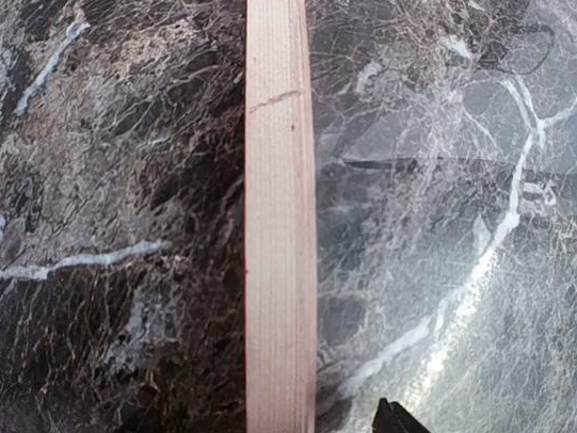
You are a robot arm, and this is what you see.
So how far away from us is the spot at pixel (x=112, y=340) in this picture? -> About 98 mm
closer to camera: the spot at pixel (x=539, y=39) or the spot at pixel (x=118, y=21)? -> The spot at pixel (x=118, y=21)
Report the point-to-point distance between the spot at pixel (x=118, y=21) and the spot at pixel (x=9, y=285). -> About 100 mm
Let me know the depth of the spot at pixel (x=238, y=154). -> About 109 mm
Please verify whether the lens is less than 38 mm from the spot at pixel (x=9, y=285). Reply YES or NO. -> NO
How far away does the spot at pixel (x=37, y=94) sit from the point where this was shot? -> About 102 mm
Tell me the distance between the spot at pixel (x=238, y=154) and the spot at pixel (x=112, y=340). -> About 69 mm
